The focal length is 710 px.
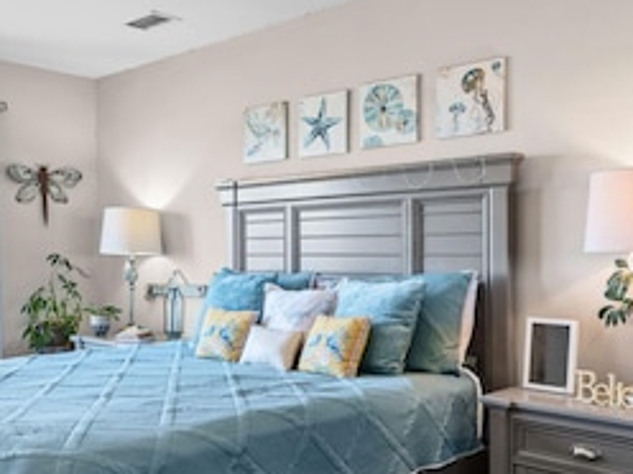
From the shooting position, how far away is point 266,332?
3.12 metres

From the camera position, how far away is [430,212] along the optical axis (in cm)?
339

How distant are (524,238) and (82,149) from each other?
3338mm

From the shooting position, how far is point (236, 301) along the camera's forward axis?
3.58 metres

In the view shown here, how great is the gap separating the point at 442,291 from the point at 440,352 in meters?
0.26

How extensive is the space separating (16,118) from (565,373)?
3.78m

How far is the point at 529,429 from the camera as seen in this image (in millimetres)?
2641

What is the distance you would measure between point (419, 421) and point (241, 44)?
103 inches

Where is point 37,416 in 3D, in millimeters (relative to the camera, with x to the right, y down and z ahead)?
(-836, 537, 2024)

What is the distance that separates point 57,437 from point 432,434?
1.45 m

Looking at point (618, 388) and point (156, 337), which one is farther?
point (156, 337)

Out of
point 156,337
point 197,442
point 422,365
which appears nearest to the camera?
point 197,442

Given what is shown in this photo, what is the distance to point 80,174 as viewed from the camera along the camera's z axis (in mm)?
5087

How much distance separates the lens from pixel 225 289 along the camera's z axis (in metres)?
3.67

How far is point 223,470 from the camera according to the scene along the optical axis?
194cm

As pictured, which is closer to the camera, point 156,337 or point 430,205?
point 430,205

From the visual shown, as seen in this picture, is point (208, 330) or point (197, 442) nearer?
point (197, 442)

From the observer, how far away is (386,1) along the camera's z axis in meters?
3.66

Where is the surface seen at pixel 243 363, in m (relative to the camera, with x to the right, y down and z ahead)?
(-0.33, 0.56, 3.10)

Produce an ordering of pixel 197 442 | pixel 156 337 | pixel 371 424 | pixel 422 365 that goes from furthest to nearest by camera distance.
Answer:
pixel 156 337 → pixel 422 365 → pixel 371 424 → pixel 197 442

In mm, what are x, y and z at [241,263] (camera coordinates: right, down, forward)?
(-459, 162, 4136)

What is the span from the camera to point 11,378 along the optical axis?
2676mm

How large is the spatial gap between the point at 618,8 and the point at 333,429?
78.8 inches
